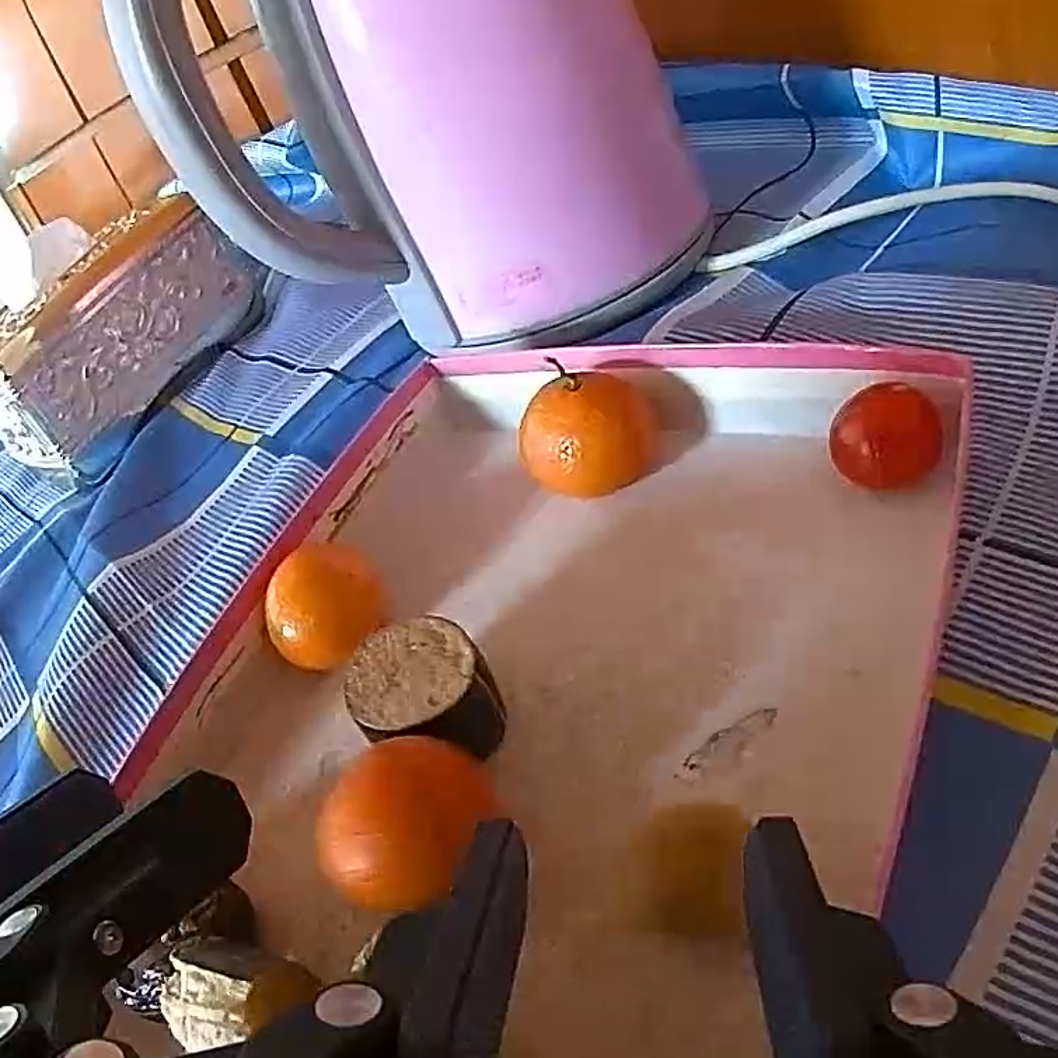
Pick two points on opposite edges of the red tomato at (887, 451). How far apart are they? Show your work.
Physical span ≈ 3.0 cm
Edges: (887, 381), (887, 492)
Span in the image = 492 - 381 = 111 px
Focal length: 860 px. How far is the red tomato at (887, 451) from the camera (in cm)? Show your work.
Depth = focal length * physical span / span in the image = 860 * 3.0 / 111 = 23.2 cm
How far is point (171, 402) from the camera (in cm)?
43.5
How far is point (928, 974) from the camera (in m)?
0.15
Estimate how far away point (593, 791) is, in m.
0.20
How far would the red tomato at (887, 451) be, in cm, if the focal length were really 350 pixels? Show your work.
Depth = focal length * physical span / span in the image = 350 * 3.0 / 111 = 9.5 cm
